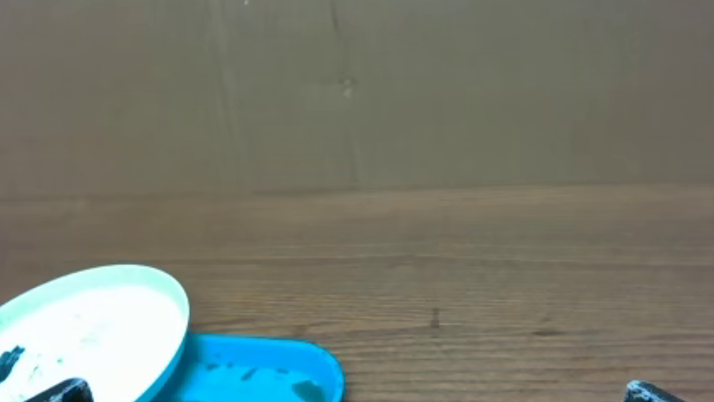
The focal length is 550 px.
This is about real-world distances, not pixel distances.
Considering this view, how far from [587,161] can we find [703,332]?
25.5 cm

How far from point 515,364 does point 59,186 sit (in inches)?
26.62

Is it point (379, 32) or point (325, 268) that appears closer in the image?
point (325, 268)

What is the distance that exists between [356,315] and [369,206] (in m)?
0.200

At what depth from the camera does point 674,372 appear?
0.331 m

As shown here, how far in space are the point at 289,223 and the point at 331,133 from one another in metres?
0.118

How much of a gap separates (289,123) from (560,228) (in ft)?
1.061

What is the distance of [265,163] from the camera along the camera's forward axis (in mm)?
671

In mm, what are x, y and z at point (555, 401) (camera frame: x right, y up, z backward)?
(119, -120, -324)

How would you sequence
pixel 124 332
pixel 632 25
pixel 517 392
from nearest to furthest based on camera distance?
pixel 517 392 < pixel 124 332 < pixel 632 25

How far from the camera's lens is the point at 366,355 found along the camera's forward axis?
0.384 m

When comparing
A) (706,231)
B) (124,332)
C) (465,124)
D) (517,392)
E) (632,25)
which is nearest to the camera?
(517,392)

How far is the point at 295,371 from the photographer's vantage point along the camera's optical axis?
371 millimetres

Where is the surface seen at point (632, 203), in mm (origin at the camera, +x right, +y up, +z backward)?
(273, -3, -537)

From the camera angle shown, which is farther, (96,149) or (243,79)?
(96,149)

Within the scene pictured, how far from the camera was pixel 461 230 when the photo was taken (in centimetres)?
53.2

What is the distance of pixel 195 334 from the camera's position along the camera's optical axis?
40.5 centimetres

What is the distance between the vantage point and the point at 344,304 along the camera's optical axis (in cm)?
44.4

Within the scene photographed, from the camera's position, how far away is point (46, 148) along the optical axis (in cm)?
74.1

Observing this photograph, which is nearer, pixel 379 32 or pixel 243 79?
pixel 379 32

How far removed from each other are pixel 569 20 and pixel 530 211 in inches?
7.45

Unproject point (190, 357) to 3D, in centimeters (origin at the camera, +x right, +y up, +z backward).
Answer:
(-12.3, -11.6, -39.7)

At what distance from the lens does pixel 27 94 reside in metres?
0.712
